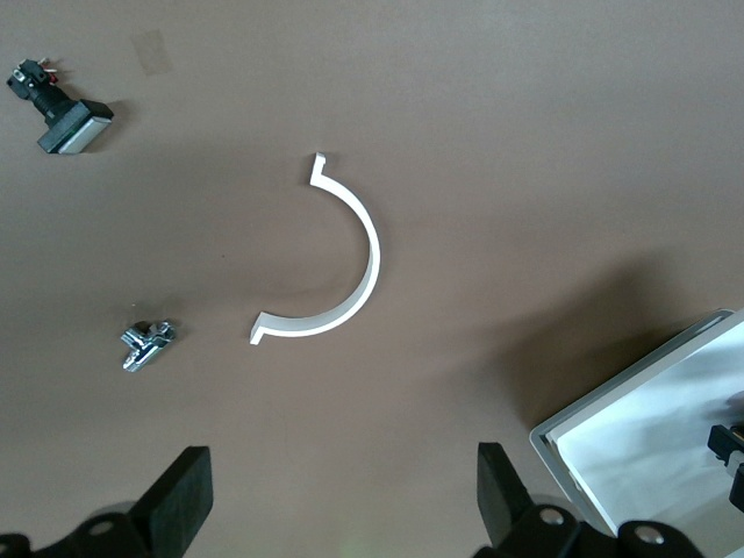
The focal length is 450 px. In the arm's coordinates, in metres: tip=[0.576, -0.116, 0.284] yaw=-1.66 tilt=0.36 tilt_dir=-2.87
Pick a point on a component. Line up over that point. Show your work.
Component: pixel (145, 337)
Where the gripper would land: (323, 226)
Gap right in the image ≈ -0.177 m
Gap up in the image ≈ -0.095 m
Image right, in the arm's axes = (cos(yaw), sin(yaw)) = (cos(-1.66), sin(-1.66)) = (-0.089, -0.996)
Image up, in the arm's axes = (-sin(yaw), cos(yaw)) = (0.996, -0.089)
Move = gap right × image right + gap up × image up = -0.177 × (-0.089, -0.996) + (-0.095) × (0.996, -0.089) = (-0.079, 0.185) m
Goal = tip + move = (0.576, -0.116) + (-0.079, 0.185) = (0.497, 0.069) m
Length of the move = √((-0.079)² + 0.185²) = 0.201 m
Lined up to begin with (within 0.02 m)? 0.201 ≥ 0.02, so no
